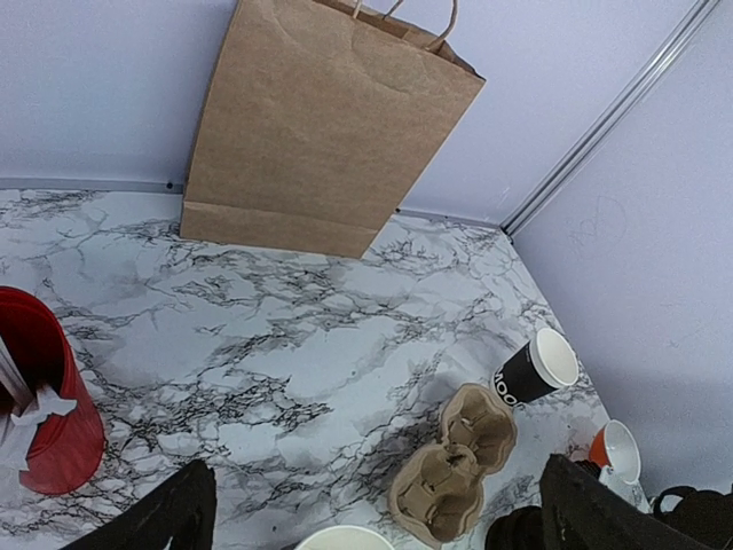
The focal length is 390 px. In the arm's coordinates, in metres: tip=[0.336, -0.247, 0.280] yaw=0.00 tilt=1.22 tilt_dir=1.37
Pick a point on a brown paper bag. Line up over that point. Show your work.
Brown paper bag: pixel (332, 105)
Spot straight below the gripper: (228, 531)
Error right in the picture ≈ -0.018 m (measured in the arm's xy plane; from this camera angle, the point appears right of the landing spot)
Error up in the picture ≈ 0.333 m
Picture right, in the arm's axes = (cos(yaw), sin(yaw)) = (cos(0.00), sin(0.00)) = (1.000, 0.000)
Picture up, in the arm's axes = (-sin(yaw), cos(yaw)) = (0.000, 1.000)
Move = error right * picture right + error up * picture up = -0.018 * (1.000, 0.000) + 0.333 * (0.000, 1.000) = (-0.018, 0.333) m
New position = tip + move = (0.336, -0.247) + (-0.018, 0.333) = (0.318, 0.086) m
Distance to move = sqrt((-0.018)^2 + 0.333^2) = 0.333 m
Lined up before the move (within 0.02 m)? 0.333 >= 0.02, so no
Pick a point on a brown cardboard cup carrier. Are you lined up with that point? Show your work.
Brown cardboard cup carrier: pixel (436, 493)
Spot straight below the gripper: (228, 531)
Error right in the picture ≈ 0.218 m
Error up in the picture ≈ 0.061 m
Picture right, in the arm's axes = (cos(yaw), sin(yaw)) = (cos(0.00), sin(0.00)) = (1.000, 0.000)
Picture up, in the arm's axes = (-sin(yaw), cos(yaw)) = (0.000, 1.000)
Move = error right * picture right + error up * picture up = 0.218 * (1.000, 0.000) + 0.061 * (0.000, 1.000) = (0.218, 0.061) m
New position = tip + move = (0.336, -0.247) + (0.218, 0.061) = (0.554, -0.186) m
Distance to move = sqrt(0.218^2 + 0.061^2) = 0.226 m
Lined up (within 0.02 m)? 0.226 >= 0.02, so no
